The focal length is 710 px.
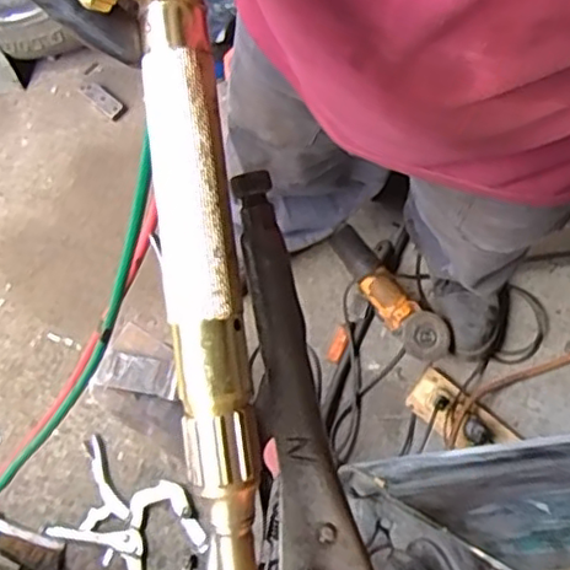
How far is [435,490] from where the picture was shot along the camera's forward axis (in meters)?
0.399

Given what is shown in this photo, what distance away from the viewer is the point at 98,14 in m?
0.256

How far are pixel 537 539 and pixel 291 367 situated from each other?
5.05 inches

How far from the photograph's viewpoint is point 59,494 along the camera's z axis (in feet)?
4.441

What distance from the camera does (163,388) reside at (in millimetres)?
1085

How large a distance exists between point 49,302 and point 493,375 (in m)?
0.851

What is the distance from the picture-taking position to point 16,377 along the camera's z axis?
4.618 ft

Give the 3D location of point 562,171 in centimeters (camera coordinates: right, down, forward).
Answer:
(21.3, -8.9, 53.4)

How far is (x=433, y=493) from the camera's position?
0.394 m

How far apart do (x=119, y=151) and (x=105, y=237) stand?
0.193 m

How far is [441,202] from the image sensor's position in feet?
2.321

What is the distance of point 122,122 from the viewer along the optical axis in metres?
1.532

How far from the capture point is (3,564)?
1.268 metres

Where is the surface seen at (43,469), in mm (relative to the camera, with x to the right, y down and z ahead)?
(-427, 311, 1365)

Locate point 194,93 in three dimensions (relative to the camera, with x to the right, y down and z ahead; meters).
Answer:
(-0.034, -0.072, 0.256)
